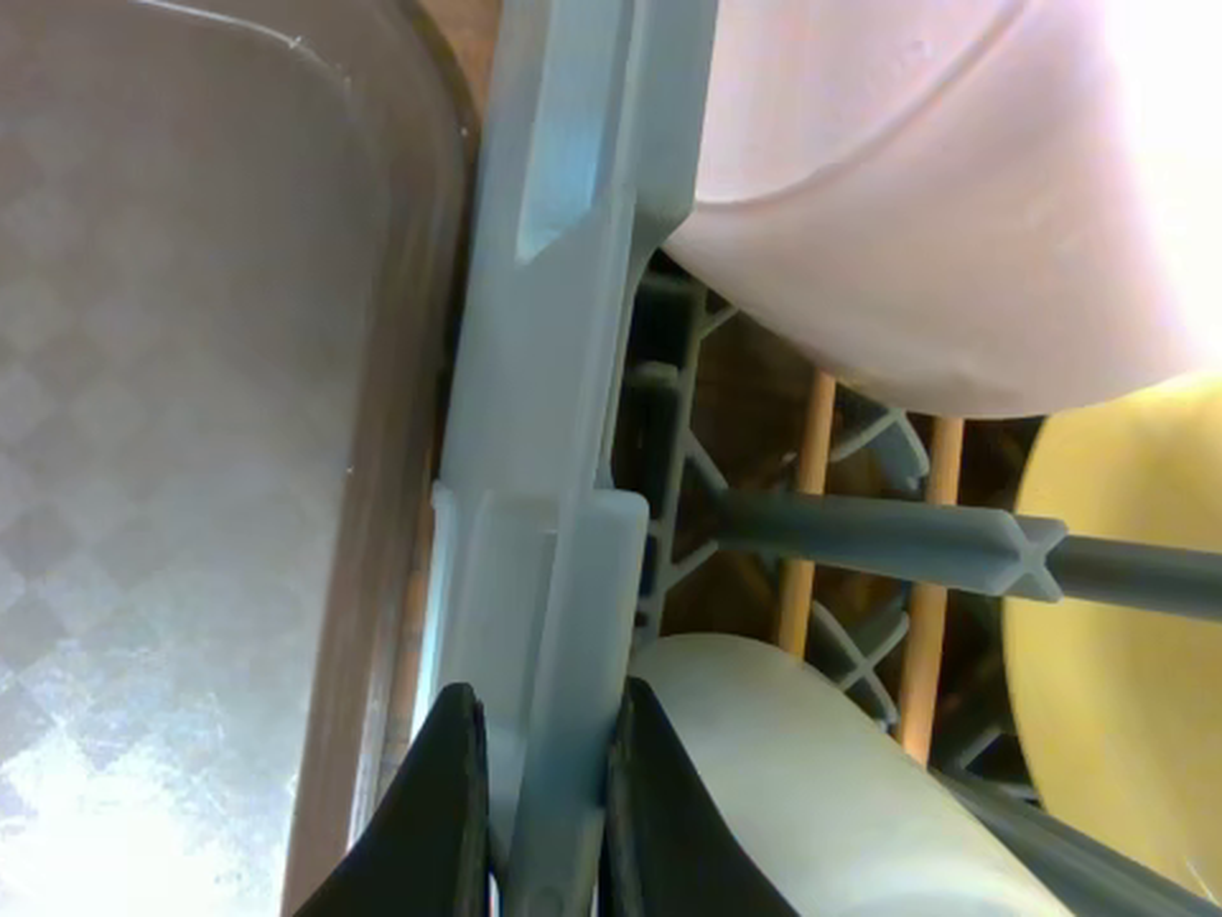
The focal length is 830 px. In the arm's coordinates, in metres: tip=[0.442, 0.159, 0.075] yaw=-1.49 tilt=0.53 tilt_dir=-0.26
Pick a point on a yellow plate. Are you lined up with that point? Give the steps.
Yellow plate: pixel (1182, 714)
Spot straight below the gripper: (525, 758)
Error right in the picture: about 0.138 m
Error up in the picture: about -0.010 m (as if seen from straight overhead; perspective puts the point's pixel above the landing spot)
Picture right, in the arm's axes = (cos(yaw), sin(yaw)) = (cos(-1.49), sin(-1.49)) = (0.081, -0.997)
Picture up, in the arm's axes = (-sin(yaw), cos(yaw)) = (0.997, 0.081)
Move = error right * picture right + error up * picture up = 0.138 * (0.081, -0.997) + (-0.010) * (0.997, 0.081) = (0.001, -0.138) m
Target = tip + move = (0.442, 0.159) + (0.001, -0.138) = (0.443, 0.021) m
Length of the move = sqrt(0.001^2 + (-0.138)^2) = 0.138 m
Lined up (within 0.02 m)? 0.138 >= 0.02, so no
